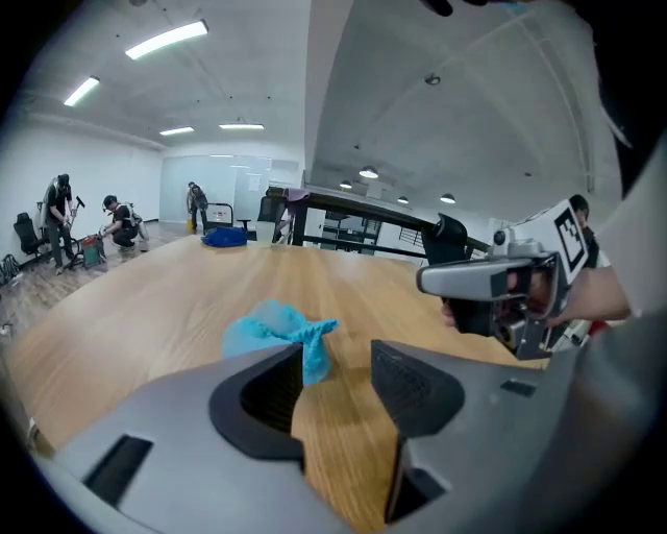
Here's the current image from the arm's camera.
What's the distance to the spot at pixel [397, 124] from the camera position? 274.3 cm
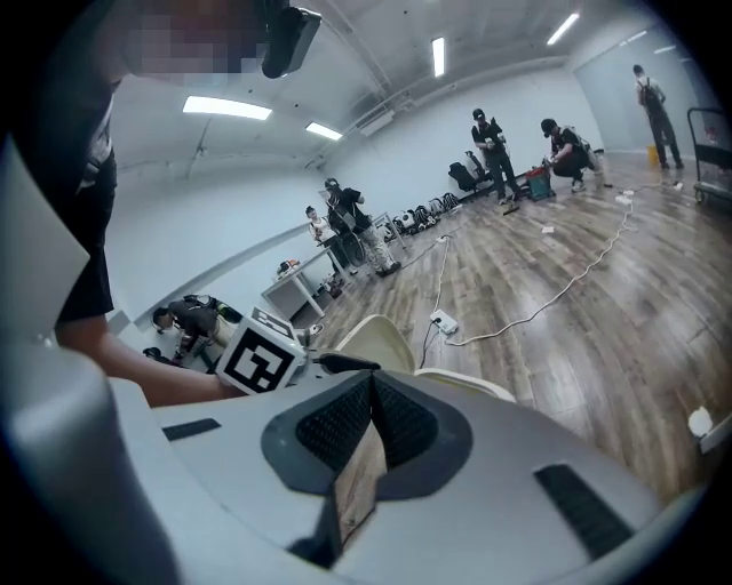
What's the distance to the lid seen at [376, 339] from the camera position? 36.0 cm
